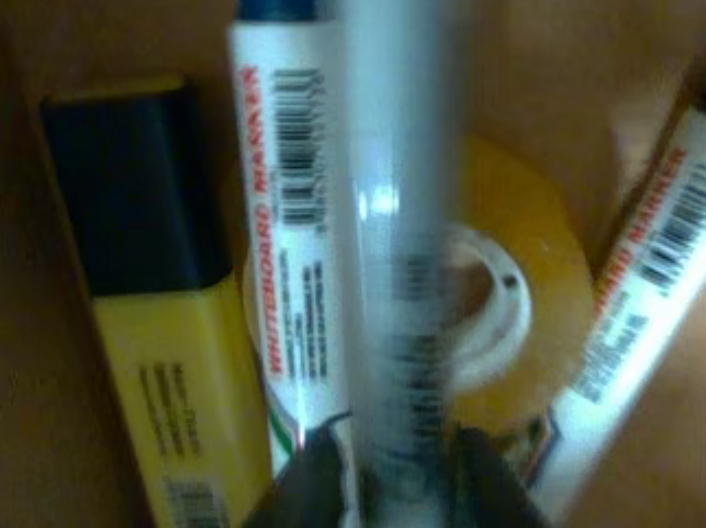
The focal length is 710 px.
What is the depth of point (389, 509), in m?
0.084
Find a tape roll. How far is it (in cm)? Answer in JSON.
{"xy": [518, 334], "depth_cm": 11.7}
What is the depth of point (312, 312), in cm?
10.5
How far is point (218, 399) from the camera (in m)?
0.128
